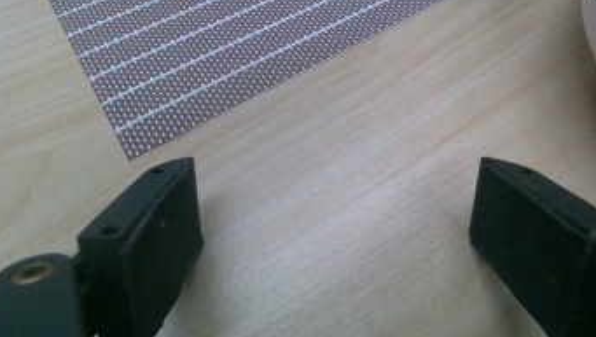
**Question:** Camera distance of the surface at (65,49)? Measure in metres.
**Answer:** Its depth is about 0.138 m.

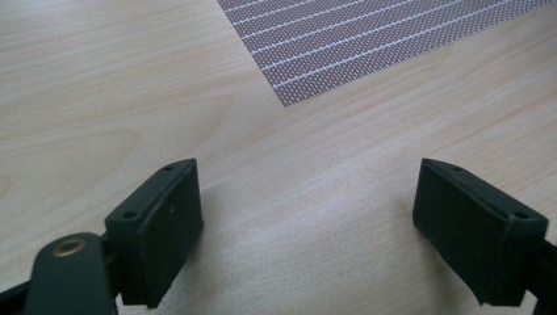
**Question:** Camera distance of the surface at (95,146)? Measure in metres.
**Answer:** Its depth is about 0.120 m.

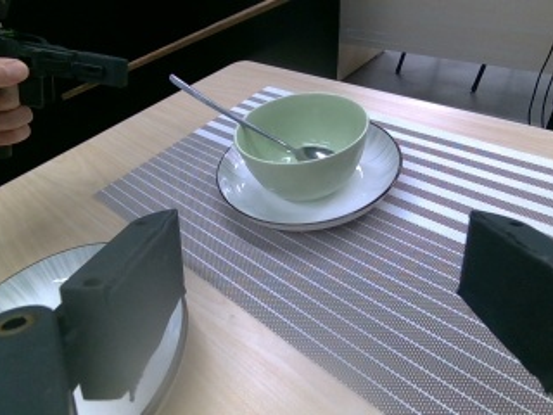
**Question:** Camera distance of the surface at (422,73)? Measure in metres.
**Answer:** Its depth is about 1.931 m.

